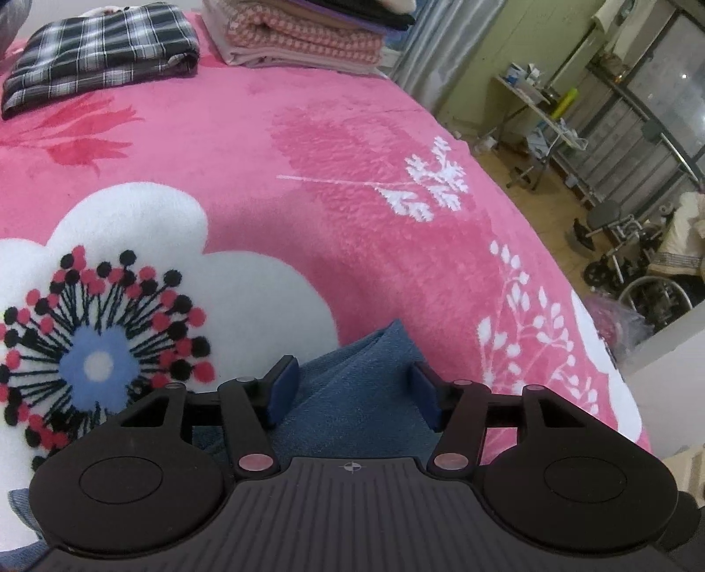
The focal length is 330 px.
From the camera's viewpoint, the farther of the folded blue garment located at <357, 374> and the surface at <509, 406> is the folded blue garment located at <357, 374>.
From the camera's viewpoint, the farther of the surface at <499, 252> and the surface at <397, 120> is the surface at <397, 120>.
The camera sees the surface at <199, 158> at a depth of 0.205 m.
